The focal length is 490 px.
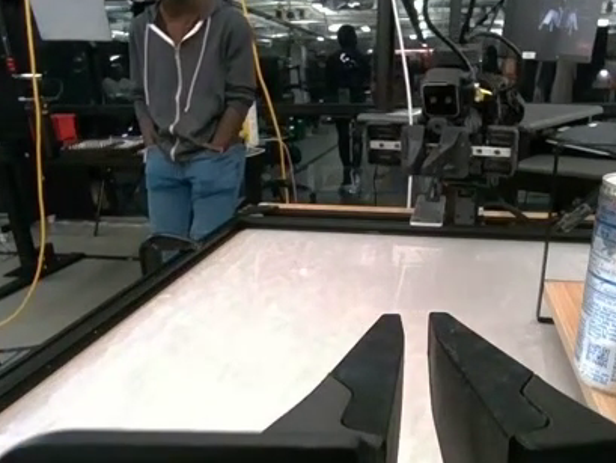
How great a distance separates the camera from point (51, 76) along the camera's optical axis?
3672 millimetres

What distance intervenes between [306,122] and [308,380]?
3564 mm

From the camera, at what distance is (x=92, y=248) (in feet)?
11.71

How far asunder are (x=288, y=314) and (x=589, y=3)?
1213mm

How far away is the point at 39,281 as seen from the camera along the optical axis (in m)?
3.08

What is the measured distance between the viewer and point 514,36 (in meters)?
0.97

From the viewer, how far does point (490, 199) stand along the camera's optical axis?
0.81 metres

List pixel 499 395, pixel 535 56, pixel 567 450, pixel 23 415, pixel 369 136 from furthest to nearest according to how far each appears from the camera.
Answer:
pixel 535 56 > pixel 369 136 > pixel 23 415 > pixel 499 395 > pixel 567 450

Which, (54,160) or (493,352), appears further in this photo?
(54,160)

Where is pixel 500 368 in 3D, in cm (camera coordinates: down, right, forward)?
(2.1, 3.0, 7.2)

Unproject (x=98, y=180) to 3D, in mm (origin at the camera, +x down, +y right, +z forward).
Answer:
(-374, -1532, 3820)

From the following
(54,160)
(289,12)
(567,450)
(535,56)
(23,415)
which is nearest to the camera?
(567,450)

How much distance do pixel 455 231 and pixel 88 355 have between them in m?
0.52

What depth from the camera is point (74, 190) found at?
3.86 m

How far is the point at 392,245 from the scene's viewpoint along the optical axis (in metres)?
0.72

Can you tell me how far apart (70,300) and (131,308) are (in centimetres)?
249.3

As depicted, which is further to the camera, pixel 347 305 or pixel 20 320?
pixel 20 320

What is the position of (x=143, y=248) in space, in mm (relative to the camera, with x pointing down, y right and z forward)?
(24, -225, 707)

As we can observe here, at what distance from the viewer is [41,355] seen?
45.6cm

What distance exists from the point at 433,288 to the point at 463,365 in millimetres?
513

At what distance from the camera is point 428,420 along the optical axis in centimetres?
35.2

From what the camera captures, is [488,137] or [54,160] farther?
[54,160]

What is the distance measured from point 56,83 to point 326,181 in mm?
2006
